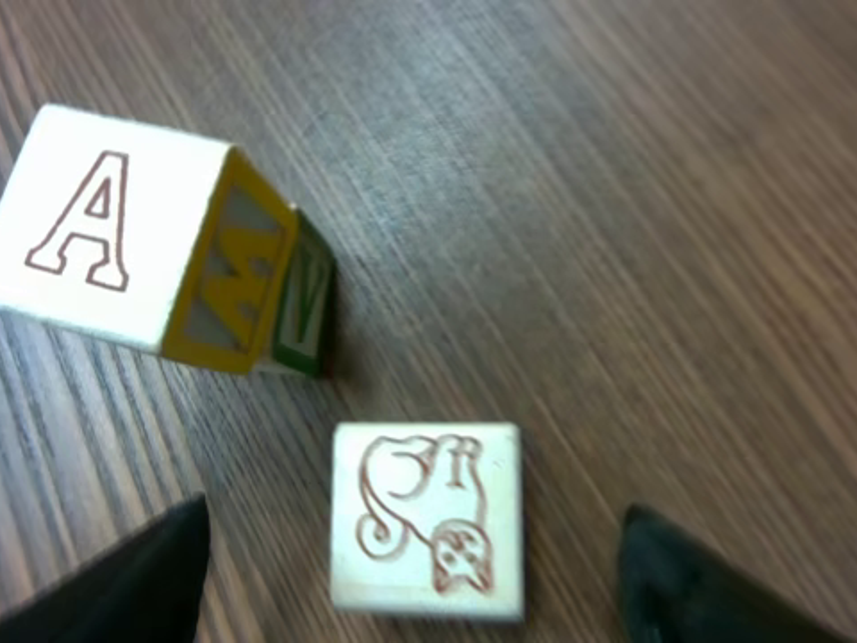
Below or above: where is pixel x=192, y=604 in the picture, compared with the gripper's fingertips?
below
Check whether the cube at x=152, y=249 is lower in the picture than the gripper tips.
no
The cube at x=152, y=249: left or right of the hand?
left
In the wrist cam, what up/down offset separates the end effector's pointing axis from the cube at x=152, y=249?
up: 0.048 m
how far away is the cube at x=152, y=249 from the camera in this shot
0.074 m
